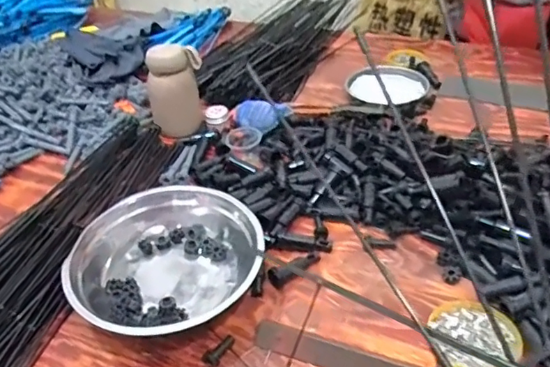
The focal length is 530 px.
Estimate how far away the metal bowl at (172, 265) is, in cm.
60.7
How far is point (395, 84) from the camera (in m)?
0.92
